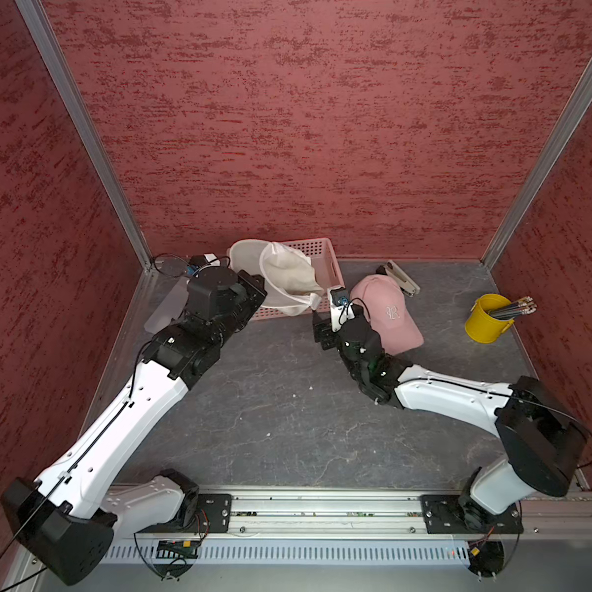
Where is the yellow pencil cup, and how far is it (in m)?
(481, 327), 0.971 m
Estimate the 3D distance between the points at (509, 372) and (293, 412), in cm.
60.5
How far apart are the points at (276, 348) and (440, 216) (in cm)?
66.2
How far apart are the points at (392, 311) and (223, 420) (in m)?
0.53
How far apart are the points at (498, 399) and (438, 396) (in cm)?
8.8
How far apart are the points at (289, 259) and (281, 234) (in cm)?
35.8
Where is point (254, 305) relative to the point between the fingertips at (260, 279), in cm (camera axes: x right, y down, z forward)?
-0.1, 4.8, -9.2
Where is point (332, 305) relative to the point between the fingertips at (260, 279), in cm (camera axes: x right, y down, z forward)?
14.5, 5.1, 0.2
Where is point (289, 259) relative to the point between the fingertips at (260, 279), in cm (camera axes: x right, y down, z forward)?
5.4, -5.4, 14.0
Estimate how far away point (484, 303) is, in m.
0.99
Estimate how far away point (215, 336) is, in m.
0.55
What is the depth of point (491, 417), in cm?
47.9
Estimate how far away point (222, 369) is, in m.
0.98
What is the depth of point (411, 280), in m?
1.14
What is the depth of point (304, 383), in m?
0.94
